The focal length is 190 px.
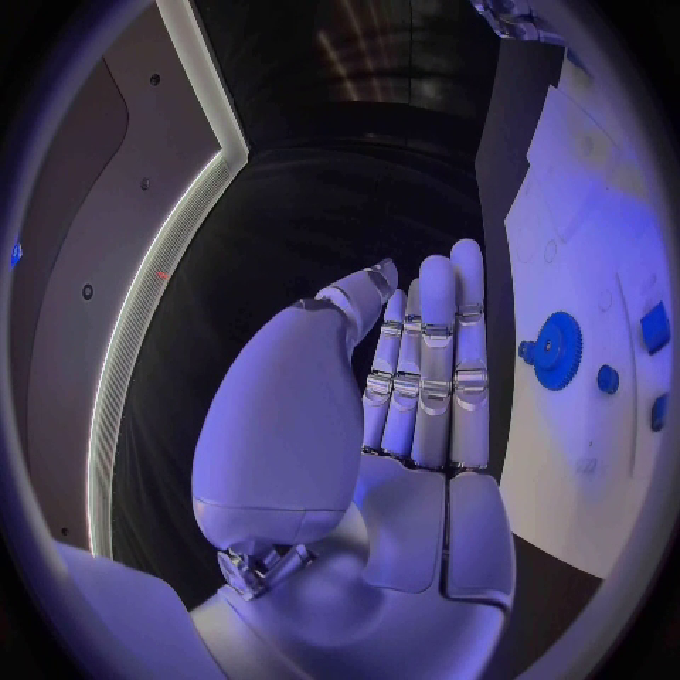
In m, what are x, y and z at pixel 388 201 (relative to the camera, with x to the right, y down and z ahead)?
(0.205, -0.482, 0.735)

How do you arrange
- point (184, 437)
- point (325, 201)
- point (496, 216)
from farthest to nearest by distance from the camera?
1. point (325, 201)
2. point (184, 437)
3. point (496, 216)

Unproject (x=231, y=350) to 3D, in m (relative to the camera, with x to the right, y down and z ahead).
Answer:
(-0.432, 0.034, 0.675)

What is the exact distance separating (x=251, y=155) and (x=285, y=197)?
0.802 meters

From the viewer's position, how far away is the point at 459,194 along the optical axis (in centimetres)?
68.3

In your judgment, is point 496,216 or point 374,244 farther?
point 374,244

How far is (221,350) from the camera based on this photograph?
2.243 feet

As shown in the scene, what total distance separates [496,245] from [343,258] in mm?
518

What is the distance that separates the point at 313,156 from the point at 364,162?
0.345m

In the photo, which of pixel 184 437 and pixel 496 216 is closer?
pixel 496 216

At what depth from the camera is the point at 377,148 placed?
868 millimetres

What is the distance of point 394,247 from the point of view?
66.8cm

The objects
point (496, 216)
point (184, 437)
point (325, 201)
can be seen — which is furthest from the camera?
point (325, 201)

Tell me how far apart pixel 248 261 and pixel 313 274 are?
349 mm

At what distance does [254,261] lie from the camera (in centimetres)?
78.2

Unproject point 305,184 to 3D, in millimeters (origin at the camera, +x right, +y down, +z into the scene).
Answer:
(-194, -658, 875)

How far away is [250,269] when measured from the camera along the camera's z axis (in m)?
0.773

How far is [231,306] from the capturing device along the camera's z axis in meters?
0.735

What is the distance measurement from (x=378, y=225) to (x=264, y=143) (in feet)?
3.882

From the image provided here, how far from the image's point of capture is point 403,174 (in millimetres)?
769

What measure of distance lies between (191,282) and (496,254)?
4.156 feet

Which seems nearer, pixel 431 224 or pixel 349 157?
pixel 431 224

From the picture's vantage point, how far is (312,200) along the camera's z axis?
82.5 centimetres
